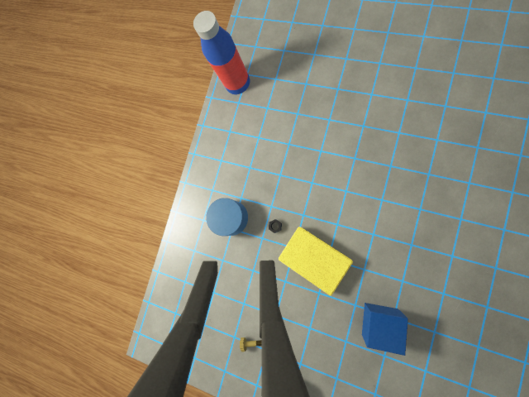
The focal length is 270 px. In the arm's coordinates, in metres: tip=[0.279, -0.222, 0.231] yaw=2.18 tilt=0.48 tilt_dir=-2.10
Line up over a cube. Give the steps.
Cube: pixel (384, 328)
Going straight down, the gripper lands at: (294, 243)
Error right in the image ≈ 0.114 m
Error up in the image ≈ -0.108 m
Image right, in the arm's axes = (cos(yaw), sin(yaw)) = (cos(2.18), sin(2.18)) = (-0.572, 0.820)
Image up, in the arm's axes = (-sin(yaw), cos(yaw)) = (-0.820, -0.572)
Move = error right × image right + error up × image up = 0.114 × (-0.572, 0.820) + (-0.108) × (-0.820, -0.572) = (0.023, 0.155) m
Goal = tip + move = (0.279, -0.222) + (0.023, 0.155) = (0.302, -0.067) m
Distance to move = √(0.023² + 0.155²) = 0.157 m
Lined up before the move (within 0.02 m)? 0.157 ≥ 0.02, so no
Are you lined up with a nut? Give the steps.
Nut: pixel (271, 223)
Going straight down, the gripper lands at: (294, 243)
Error right in the image ≈ -0.037 m
Error up in the image ≈ 0.029 m
Image right, in the arm's axes = (cos(yaw), sin(yaw)) = (cos(2.18), sin(2.18)) = (-0.572, 0.820)
Image up, in the arm's axes = (-sin(yaw), cos(yaw)) = (-0.820, -0.572)
Move = error right × image right + error up × image up = -0.037 × (-0.572, 0.820) + 0.029 × (-0.820, -0.572) = (-0.003, -0.047) m
Goal = tip + move = (0.279, -0.222) + (-0.003, -0.047) = (0.276, -0.269) m
Distance to move = √((-0.003)² + (-0.047)²) = 0.047 m
Lined up (within 0.02 m)? 0.047 ≥ 0.02, so no
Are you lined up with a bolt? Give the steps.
Bolt: pixel (248, 344)
Going straight down, the gripper lands at: (294, 243)
Error right in the image ≈ -0.074 m
Error up in the image ≈ -0.152 m
Image right, in the arm's axes = (cos(yaw), sin(yaw)) = (cos(2.18), sin(2.18)) = (-0.572, 0.820)
Image up, in the arm's axes = (-sin(yaw), cos(yaw)) = (-0.820, -0.572)
Move = error right × image right + error up × image up = -0.074 × (-0.572, 0.820) + (-0.152) × (-0.820, -0.572) = (0.167, 0.026) m
Goal = tip + move = (0.279, -0.222) + (0.167, 0.026) = (0.446, -0.196) m
Distance to move = √(0.167² + 0.026²) = 0.169 m
Lined up (within 0.02 m)? 0.169 ≥ 0.02, so no
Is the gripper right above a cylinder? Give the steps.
Cylinder: pixel (226, 217)
Going straight down, the gripper lands at: (294, 243)
Error right in the image ≈ -0.103 m
Error up in the image ≈ 0.040 m
Image right, in the arm's axes = (cos(yaw), sin(yaw)) = (cos(2.18), sin(2.18)) = (-0.572, 0.820)
Image up, in the arm's axes = (-sin(yaw), cos(yaw)) = (-0.820, -0.572)
Move = error right × image right + error up × image up = -0.103 × (-0.572, 0.820) + 0.040 × (-0.820, -0.572) = (0.026, -0.107) m
Goal = tip + move = (0.279, -0.222) + (0.026, -0.107) = (0.305, -0.329) m
Distance to move = √(0.026² + (-0.107)²) = 0.110 m
Lined up (within 0.02 m)? 0.110 ≥ 0.02, so no
